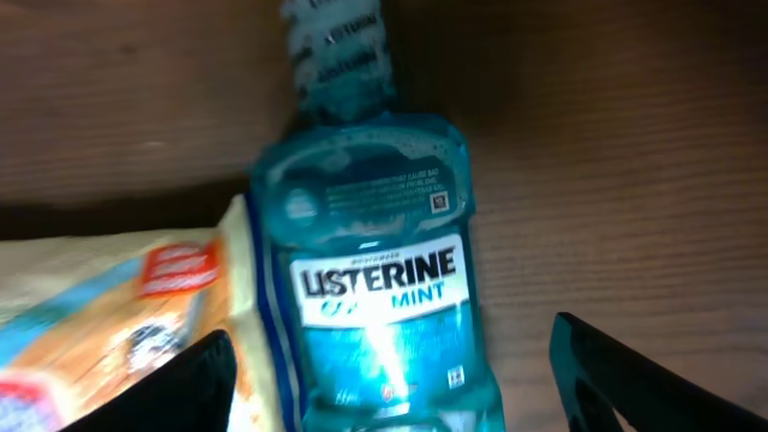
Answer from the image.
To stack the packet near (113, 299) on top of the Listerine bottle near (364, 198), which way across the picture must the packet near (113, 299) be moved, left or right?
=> right
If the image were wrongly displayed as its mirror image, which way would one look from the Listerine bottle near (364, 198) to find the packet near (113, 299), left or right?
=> right
